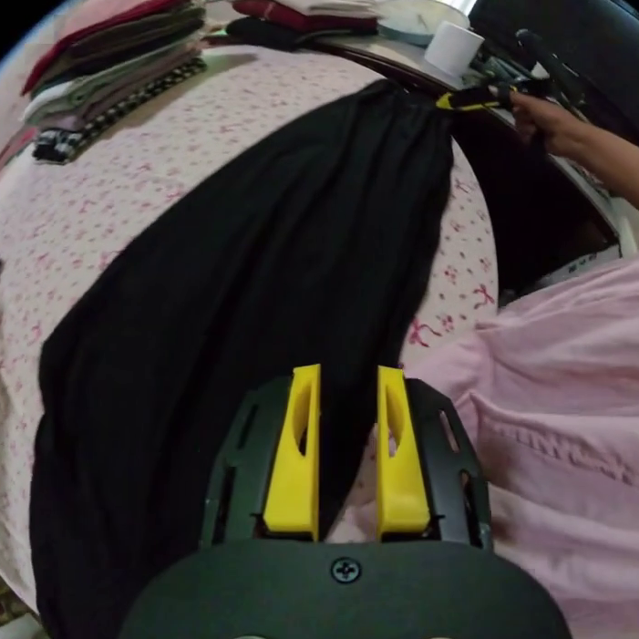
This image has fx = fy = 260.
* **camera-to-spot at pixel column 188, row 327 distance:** 22.9cm
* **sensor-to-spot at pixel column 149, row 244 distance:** 25.9cm
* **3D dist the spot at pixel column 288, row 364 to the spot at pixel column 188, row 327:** 10.3cm
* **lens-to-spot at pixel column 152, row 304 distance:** 23.5cm
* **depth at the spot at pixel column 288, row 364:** 22.4cm
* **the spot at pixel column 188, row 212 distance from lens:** 27.6cm
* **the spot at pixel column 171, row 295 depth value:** 23.9cm
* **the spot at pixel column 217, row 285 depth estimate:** 24.5cm
